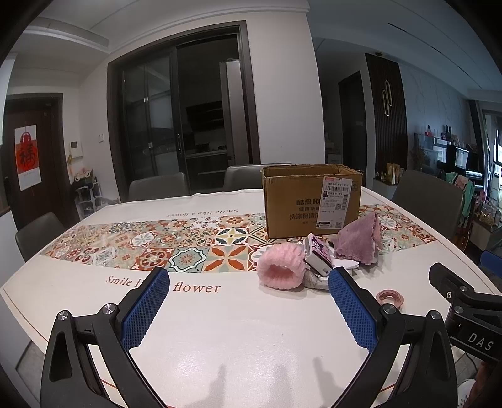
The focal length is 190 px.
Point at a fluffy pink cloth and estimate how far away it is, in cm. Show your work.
Position in the image: (281, 265)
Opposite edges: (256, 265), (304, 265)
Size in the image = 304 - 256 = 48 px
Physical size ≈ 7.5 cm
Distance from the camera = focal length × physical size / size in the image = 190 × 7.5 / 48 = 29.7 cm
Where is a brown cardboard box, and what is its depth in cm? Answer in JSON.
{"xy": [291, 189], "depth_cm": 40.4}
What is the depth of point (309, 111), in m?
1.446
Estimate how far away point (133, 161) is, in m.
1.782
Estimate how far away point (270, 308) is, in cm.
26.4
